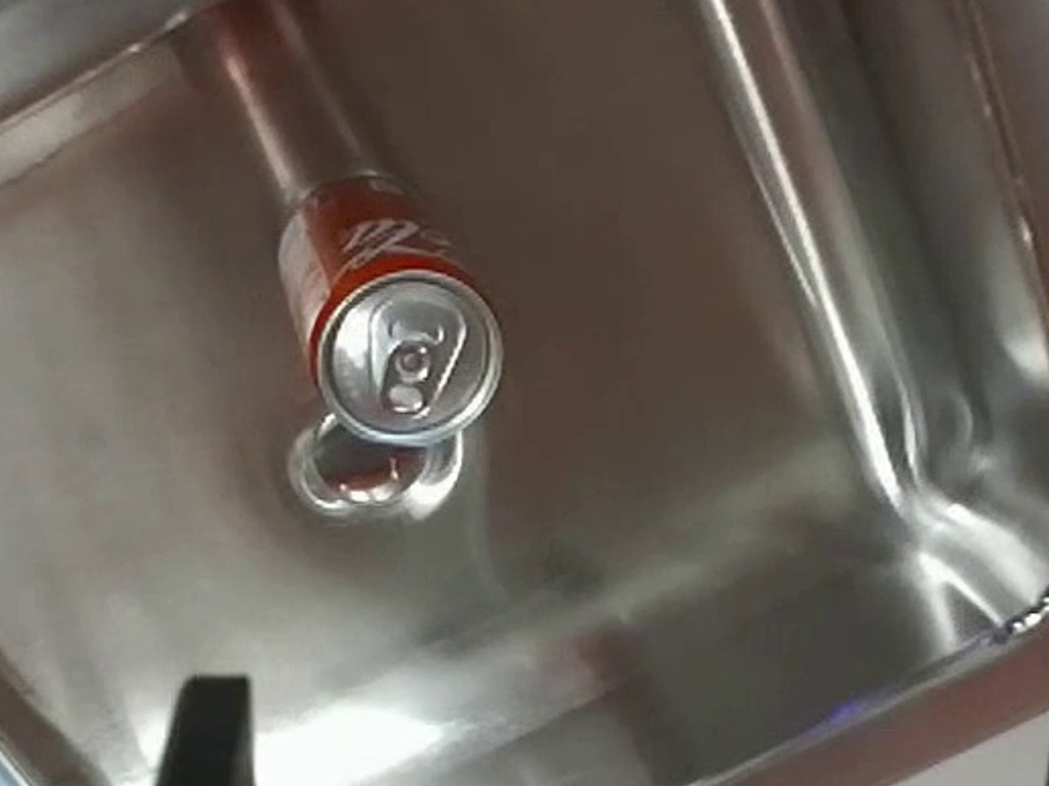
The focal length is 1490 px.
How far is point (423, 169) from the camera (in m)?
0.50
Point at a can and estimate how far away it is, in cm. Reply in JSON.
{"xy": [391, 307], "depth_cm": 42.0}
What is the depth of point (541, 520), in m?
0.57
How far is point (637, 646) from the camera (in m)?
0.58
